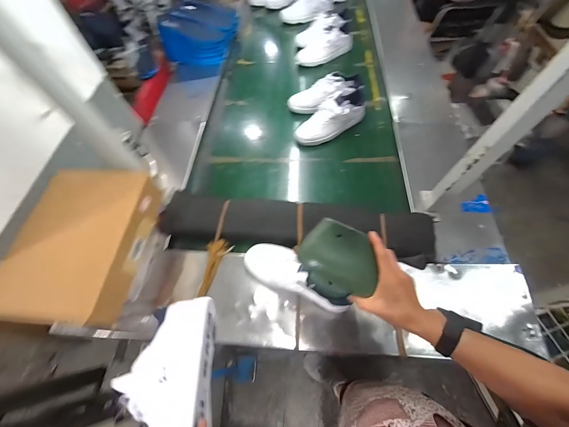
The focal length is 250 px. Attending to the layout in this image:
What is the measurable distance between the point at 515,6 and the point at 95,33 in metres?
2.277

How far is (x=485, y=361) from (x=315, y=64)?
1.282 meters

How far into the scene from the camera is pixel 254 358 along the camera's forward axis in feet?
3.974

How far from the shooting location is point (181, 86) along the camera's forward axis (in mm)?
1130

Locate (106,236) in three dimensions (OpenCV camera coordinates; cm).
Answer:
(-59.6, 7.6, 84.0)

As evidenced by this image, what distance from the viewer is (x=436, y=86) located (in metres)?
1.017

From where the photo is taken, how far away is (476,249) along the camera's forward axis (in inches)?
29.76

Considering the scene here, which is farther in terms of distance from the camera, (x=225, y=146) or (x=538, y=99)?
(x=225, y=146)

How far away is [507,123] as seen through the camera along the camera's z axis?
1.557 ft

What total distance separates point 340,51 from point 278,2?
56.7 centimetres

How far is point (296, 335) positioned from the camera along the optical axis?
639 millimetres

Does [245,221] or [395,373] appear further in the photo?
[395,373]

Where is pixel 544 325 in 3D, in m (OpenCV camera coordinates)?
(0.921, 0.396, 0.888)

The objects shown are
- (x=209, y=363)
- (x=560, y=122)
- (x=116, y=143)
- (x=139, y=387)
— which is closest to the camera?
(x=139, y=387)

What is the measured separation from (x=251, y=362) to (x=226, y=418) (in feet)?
0.771

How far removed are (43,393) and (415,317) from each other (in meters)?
0.876

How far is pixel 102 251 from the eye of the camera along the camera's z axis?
830mm

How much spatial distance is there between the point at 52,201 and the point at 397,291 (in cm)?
88.9

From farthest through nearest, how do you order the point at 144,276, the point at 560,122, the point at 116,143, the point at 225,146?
the point at 560,122, the point at 225,146, the point at 144,276, the point at 116,143

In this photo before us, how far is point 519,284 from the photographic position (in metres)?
0.647

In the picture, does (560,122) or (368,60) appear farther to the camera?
(560,122)

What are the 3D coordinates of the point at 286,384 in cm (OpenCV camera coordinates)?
(1.1, 81.3, 119.0)

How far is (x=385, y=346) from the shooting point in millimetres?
620
